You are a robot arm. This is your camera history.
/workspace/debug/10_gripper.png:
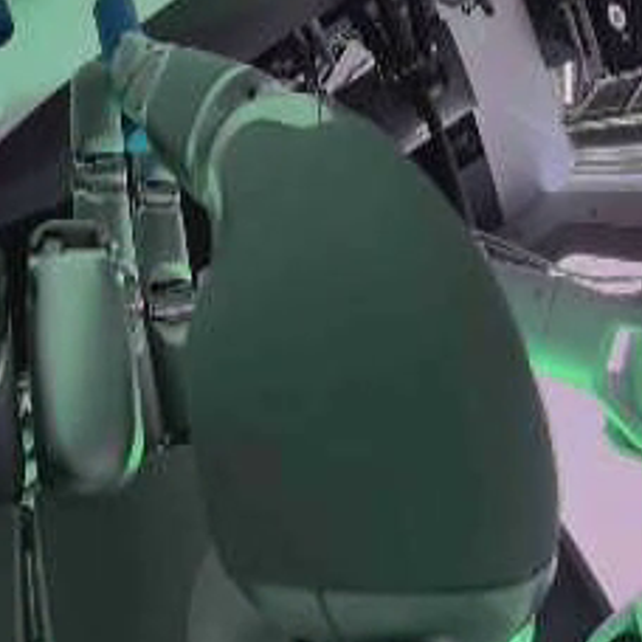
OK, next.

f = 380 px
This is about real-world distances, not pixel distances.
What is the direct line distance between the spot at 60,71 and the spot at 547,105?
333 cm
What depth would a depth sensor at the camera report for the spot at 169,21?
21 cm
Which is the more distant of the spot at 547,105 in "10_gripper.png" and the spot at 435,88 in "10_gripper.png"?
the spot at 547,105 in "10_gripper.png"
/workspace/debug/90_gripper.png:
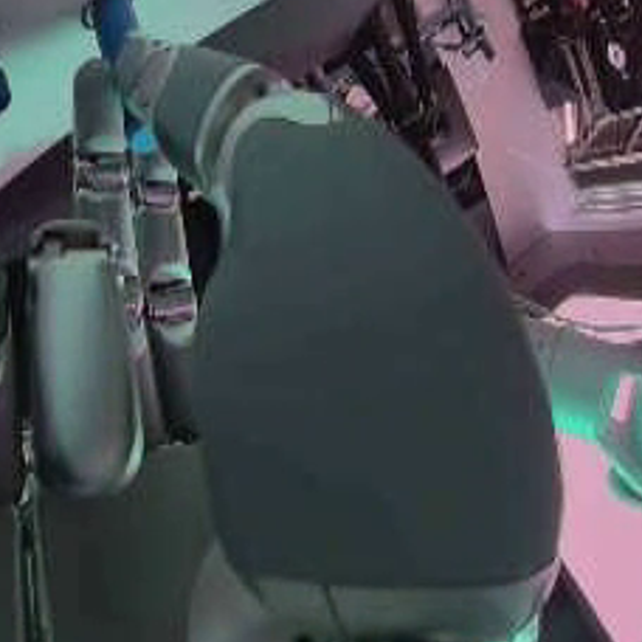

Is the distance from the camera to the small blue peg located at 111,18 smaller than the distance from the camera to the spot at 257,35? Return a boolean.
true
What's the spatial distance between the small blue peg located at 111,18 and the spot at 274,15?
18 cm
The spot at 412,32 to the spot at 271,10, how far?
37 cm
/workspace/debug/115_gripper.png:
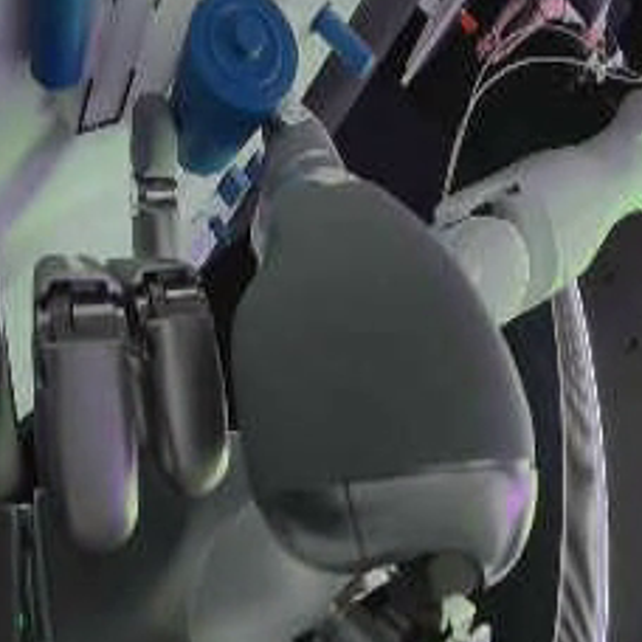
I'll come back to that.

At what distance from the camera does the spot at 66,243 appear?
15 cm
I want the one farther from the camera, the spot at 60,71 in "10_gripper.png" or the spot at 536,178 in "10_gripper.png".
the spot at 536,178 in "10_gripper.png"
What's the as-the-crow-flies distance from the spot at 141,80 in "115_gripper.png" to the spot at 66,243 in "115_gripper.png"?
8 cm
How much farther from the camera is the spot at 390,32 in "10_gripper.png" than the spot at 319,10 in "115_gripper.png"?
29 cm
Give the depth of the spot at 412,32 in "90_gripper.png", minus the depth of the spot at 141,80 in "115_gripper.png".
40 cm
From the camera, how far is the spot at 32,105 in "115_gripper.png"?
8 cm
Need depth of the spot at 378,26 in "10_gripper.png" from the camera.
51 cm
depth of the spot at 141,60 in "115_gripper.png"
10 cm
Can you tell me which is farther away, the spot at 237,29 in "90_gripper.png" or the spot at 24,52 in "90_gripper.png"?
the spot at 237,29 in "90_gripper.png"
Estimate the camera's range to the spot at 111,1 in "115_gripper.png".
7 cm
